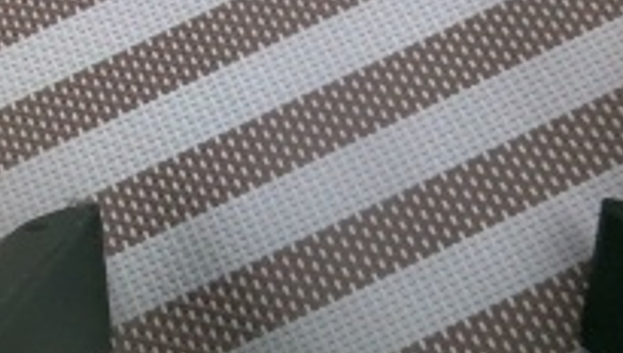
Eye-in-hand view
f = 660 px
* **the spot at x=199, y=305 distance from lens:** 10.9 cm
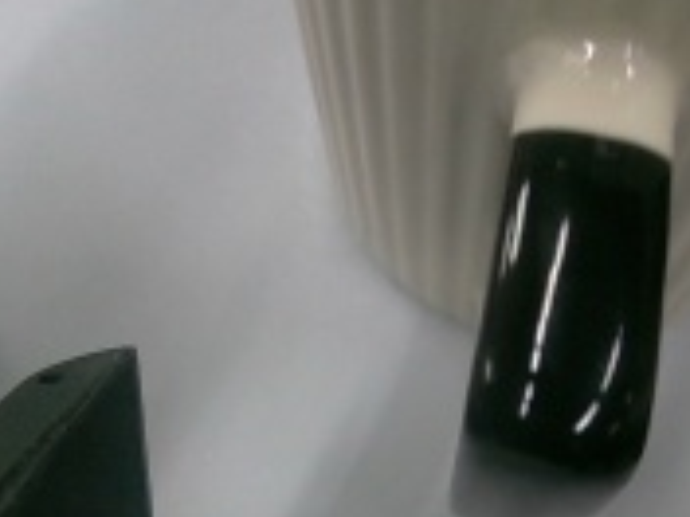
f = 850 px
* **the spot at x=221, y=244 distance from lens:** 16.3 cm
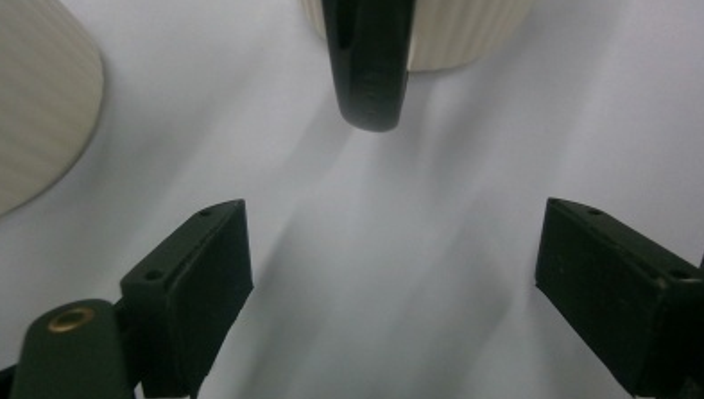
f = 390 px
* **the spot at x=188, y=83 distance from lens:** 13.7 cm
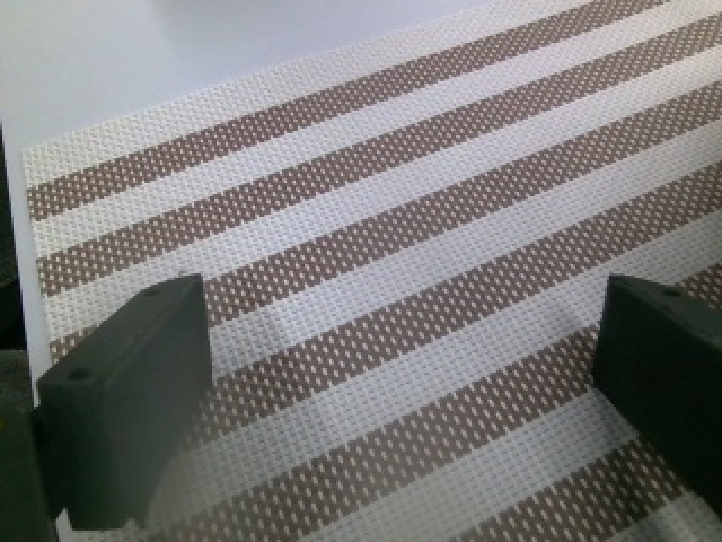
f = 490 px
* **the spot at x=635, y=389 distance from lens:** 7.9 cm
